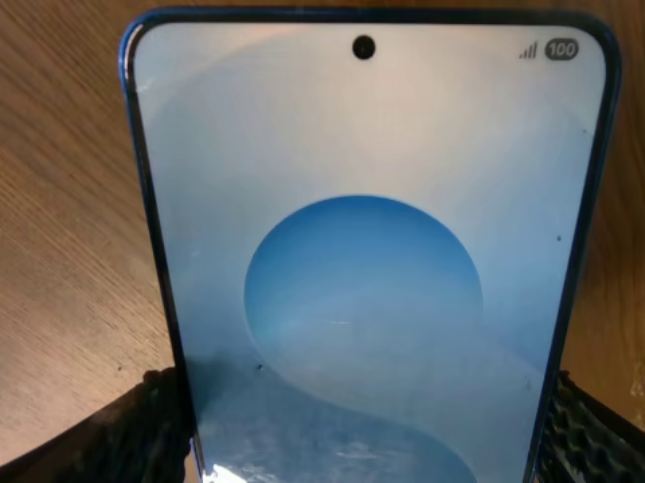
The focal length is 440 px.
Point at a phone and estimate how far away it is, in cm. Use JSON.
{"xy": [370, 141], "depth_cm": 7.2}
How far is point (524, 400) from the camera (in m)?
0.090
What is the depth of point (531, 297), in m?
0.082
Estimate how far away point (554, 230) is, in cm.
7.6
